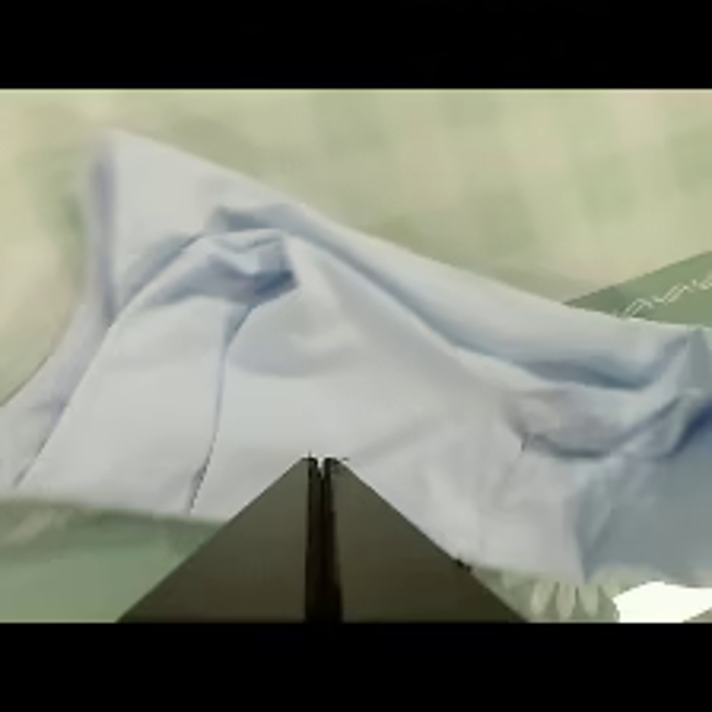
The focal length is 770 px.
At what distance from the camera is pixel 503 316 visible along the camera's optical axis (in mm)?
455

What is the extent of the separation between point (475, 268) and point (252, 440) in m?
0.17

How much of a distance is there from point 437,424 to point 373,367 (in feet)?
0.17

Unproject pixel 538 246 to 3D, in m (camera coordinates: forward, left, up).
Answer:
(0.463, -0.125, 0.074)

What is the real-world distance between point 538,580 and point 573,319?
16.1 cm

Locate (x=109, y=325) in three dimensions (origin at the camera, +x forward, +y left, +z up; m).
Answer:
(0.375, 0.109, 0.021)

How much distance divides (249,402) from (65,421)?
9.2cm

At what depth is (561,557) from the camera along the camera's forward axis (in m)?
0.47

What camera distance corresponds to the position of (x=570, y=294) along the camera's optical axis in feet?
1.55

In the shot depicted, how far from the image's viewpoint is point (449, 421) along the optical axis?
0.44 m

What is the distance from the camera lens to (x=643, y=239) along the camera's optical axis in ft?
1.61

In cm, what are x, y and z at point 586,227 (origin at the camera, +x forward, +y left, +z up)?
(47.5, -15.8, 8.8)

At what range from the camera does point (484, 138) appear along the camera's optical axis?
0.45 metres

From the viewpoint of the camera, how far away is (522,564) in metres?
0.46

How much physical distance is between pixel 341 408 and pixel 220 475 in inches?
2.95

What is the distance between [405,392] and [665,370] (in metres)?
0.19

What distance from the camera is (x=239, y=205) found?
0.40 meters

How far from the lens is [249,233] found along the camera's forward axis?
0.40 m
